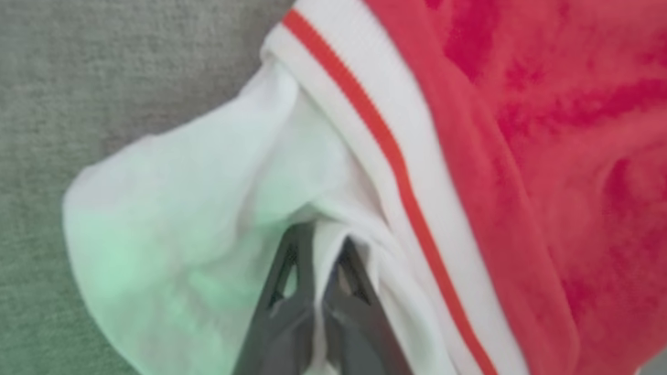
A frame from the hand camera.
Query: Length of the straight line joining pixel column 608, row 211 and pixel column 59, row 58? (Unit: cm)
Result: 15.1
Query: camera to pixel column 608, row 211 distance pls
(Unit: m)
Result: 0.139
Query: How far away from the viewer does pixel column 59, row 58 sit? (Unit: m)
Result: 0.079
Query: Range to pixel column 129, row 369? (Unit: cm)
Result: 9.4
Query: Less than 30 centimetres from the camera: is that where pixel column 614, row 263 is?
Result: Yep
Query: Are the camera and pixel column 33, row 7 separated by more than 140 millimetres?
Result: Nope
